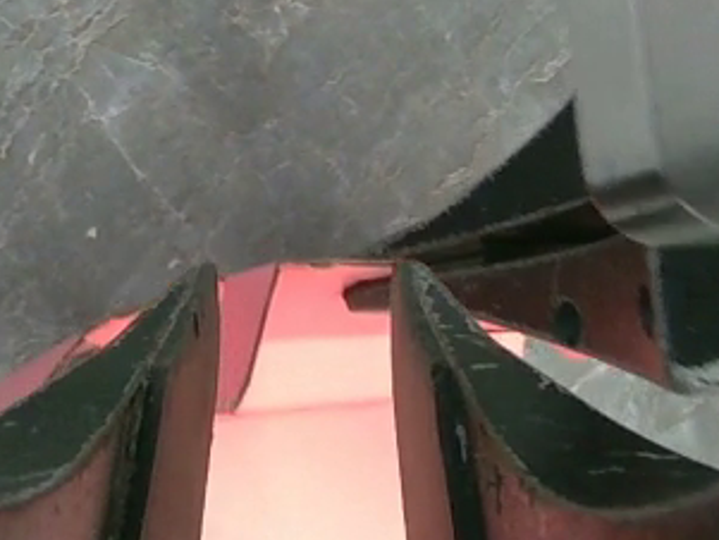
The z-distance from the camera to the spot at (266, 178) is 0.299m.
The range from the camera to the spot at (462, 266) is 0.186m.
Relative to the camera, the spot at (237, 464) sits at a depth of 0.281m.
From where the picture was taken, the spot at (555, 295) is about 0.159m away.
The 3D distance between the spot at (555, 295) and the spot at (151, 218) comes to 0.153m.
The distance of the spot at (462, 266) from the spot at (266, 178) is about 0.127m.
